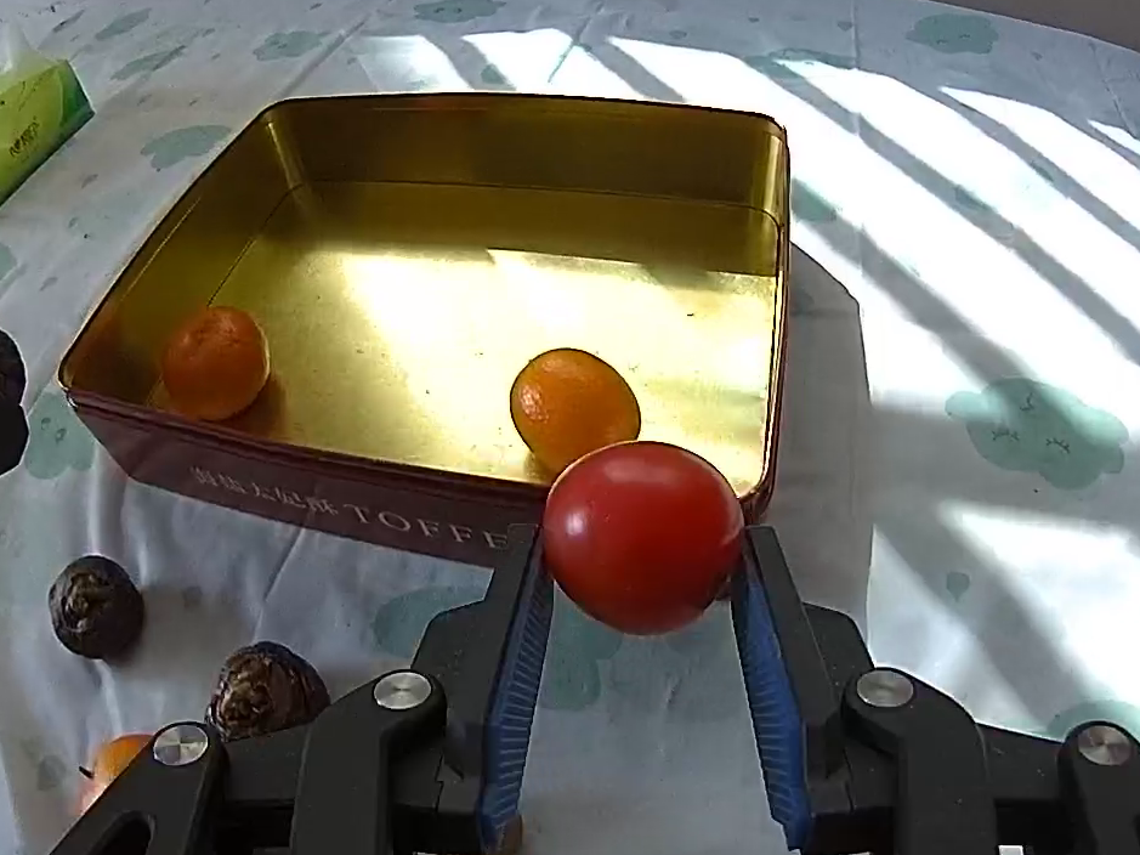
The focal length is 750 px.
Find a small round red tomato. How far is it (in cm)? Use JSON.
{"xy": [640, 521], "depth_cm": 10.5}
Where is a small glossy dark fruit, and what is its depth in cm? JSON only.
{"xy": [94, 598], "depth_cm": 17.9}
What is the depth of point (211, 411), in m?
0.231
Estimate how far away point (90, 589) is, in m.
0.180
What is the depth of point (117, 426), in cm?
20.0
